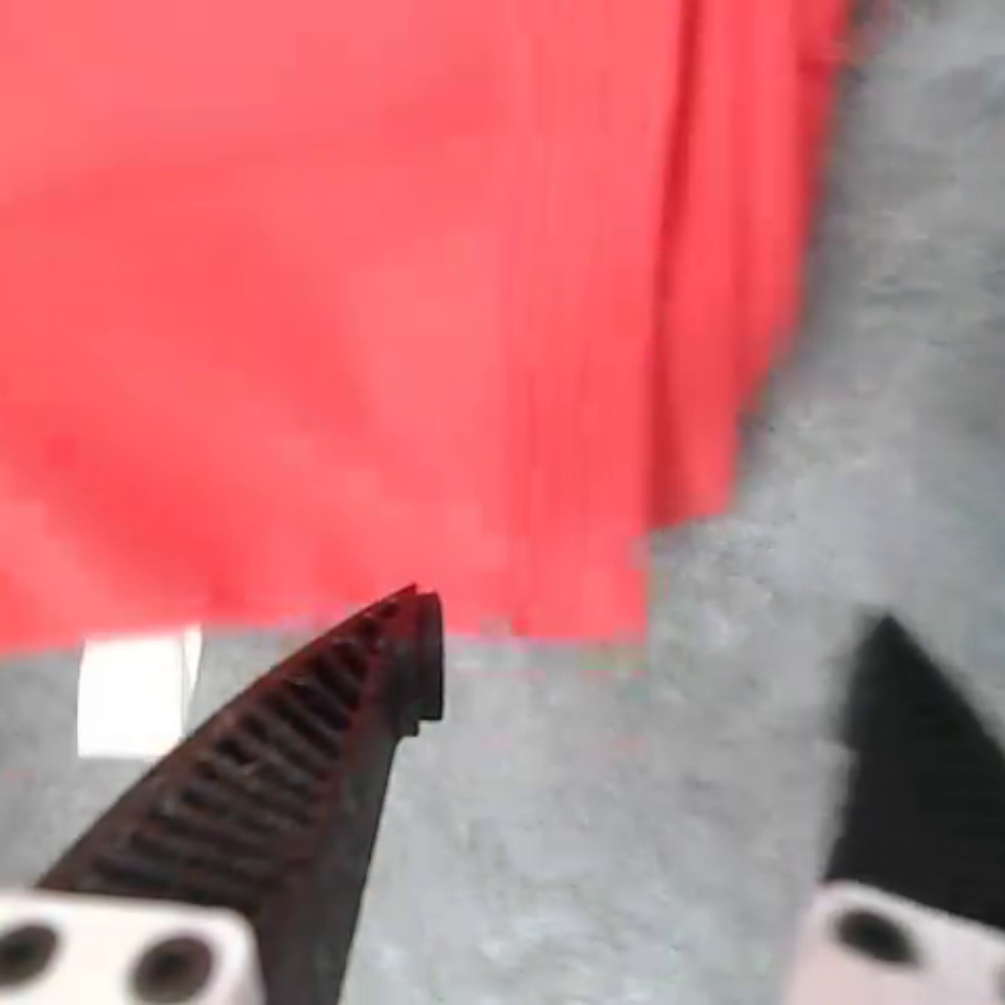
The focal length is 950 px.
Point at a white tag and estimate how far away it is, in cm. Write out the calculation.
Location: (139, 691)
Opposite edges: (78, 694), (193, 694)
Size in the image = 193 − 78 = 115 px
Real size ≈ 2.2 cm
Distance = focal length × real size ÷ size in the image = 950 × 2.2 ÷ 115 = 18.2 cm
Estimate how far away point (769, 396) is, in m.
0.150
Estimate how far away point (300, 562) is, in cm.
16.7
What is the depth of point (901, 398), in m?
0.149
